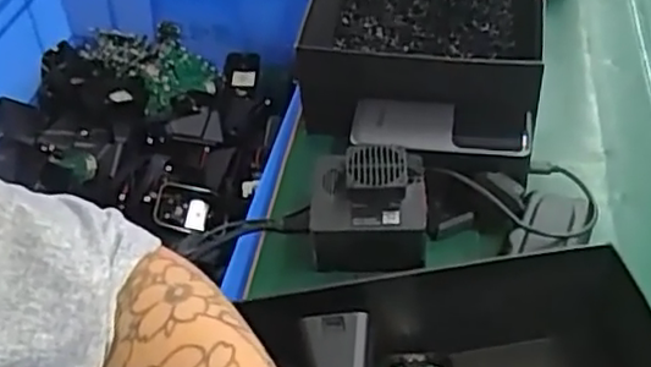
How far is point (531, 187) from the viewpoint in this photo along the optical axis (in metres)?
0.553

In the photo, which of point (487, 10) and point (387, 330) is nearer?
point (387, 330)

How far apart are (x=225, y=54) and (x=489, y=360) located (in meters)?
0.605

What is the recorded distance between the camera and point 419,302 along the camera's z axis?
44.2cm

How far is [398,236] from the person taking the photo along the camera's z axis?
1.635ft

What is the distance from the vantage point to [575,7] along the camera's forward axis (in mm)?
732

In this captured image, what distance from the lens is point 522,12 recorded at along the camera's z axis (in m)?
0.662

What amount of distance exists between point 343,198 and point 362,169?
2.3 cm

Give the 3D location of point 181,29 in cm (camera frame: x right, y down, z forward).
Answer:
(-18.1, -19.4, 95.2)

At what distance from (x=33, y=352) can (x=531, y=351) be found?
30.0cm

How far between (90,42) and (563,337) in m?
0.722

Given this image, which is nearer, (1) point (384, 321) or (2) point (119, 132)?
(1) point (384, 321)

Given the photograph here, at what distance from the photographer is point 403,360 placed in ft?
1.489

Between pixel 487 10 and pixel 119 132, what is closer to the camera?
pixel 487 10

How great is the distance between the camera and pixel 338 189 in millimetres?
517

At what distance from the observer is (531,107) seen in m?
0.569

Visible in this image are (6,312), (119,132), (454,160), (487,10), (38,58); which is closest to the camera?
(6,312)

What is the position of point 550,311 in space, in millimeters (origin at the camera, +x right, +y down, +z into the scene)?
(133, 75, 452)

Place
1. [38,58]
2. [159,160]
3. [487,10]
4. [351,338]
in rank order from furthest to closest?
[38,58], [159,160], [487,10], [351,338]

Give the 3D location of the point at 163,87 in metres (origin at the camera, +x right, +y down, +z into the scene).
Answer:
(-0.194, -0.116, 0.912)

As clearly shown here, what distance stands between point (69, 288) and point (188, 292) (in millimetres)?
52

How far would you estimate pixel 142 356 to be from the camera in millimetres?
314

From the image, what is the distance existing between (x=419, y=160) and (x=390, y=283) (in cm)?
13.5
